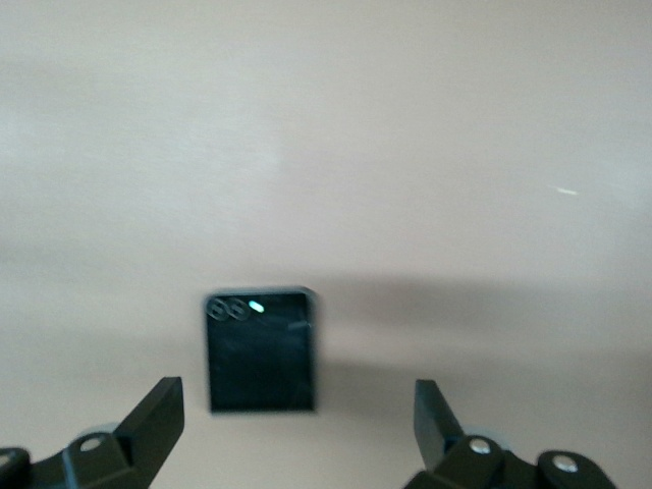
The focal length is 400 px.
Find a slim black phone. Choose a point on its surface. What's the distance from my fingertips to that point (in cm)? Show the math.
Where the fingertips would meet: at (302, 389), depth ≈ 16.4 cm
Slim black phone: at (259, 330), depth ≈ 26.4 cm
Ahead = object depth - fingertip depth = 26.4 - 16.4 = 10.0 cm
Right of the fingertips ≈ -3.6 cm
Down from the fingertips ≈ -0.3 cm
Total distance = sqrt(ahead^2 + right^2 + down^2) = sqrt(10.0^2 + (-3.6)^2 + (-0.3)^2) = 10.6 cm
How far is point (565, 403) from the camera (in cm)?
26.7
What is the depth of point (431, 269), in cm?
26.5
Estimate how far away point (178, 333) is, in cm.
27.2
